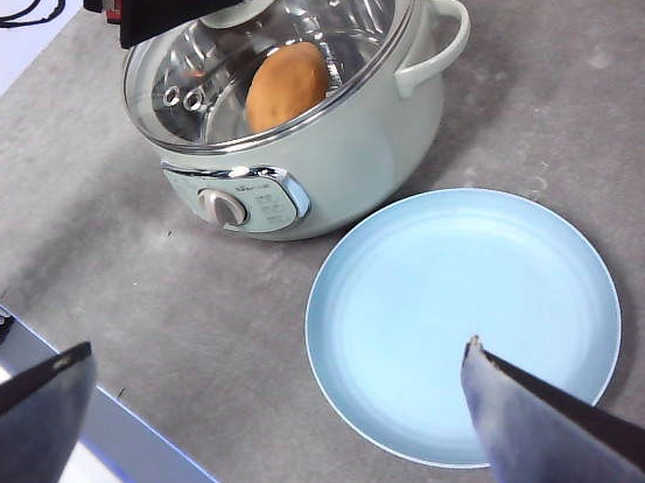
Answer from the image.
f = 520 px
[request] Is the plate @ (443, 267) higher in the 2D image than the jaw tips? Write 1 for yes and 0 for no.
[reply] 1
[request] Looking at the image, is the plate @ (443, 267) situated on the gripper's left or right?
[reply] right
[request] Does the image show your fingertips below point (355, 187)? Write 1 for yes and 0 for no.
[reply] 1
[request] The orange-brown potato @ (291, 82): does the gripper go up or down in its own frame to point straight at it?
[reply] up
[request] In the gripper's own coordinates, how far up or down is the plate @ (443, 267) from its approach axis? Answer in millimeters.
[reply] 78 millimeters down
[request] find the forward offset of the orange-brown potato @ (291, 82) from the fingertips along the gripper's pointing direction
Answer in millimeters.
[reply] 318 millimeters
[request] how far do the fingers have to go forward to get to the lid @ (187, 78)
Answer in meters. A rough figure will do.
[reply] 0.37 meters
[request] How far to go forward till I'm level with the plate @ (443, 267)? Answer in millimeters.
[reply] 247 millimeters
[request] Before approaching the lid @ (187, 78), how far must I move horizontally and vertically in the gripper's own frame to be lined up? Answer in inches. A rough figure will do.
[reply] 3 inches left / 2 inches up
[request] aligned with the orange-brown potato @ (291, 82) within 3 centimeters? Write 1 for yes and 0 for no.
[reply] 0
